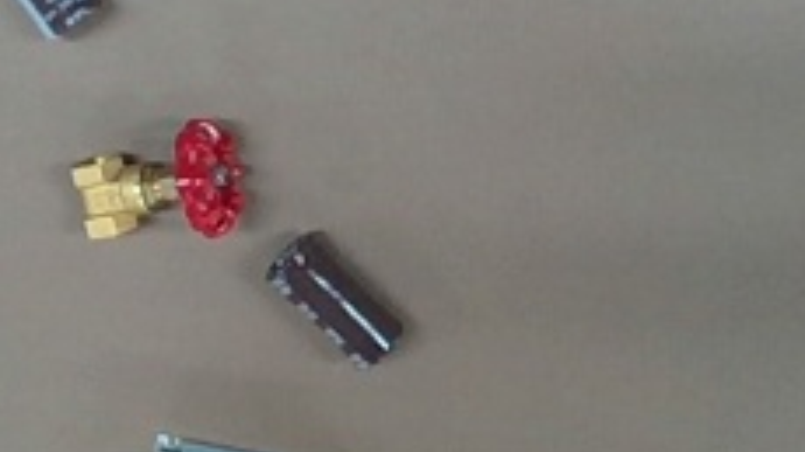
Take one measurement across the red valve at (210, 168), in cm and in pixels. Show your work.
True span ≈ 5.0 cm
Edges: (210, 120), (210, 236)
Span in the image = 236 − 120 = 116 px
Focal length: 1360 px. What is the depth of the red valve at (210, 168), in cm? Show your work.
Distance from the camera = focal length × true span ÷ span in the image = 1360 × 5.0 ÷ 116 = 58.6 cm
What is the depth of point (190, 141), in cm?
58.1
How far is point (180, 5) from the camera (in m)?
0.613
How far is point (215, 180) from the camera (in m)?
0.580
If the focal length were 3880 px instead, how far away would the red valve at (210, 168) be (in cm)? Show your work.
Distance from the camera = focal length × true span ÷ span in the image = 3880 × 5.0 ÷ 116 = 167.2 cm
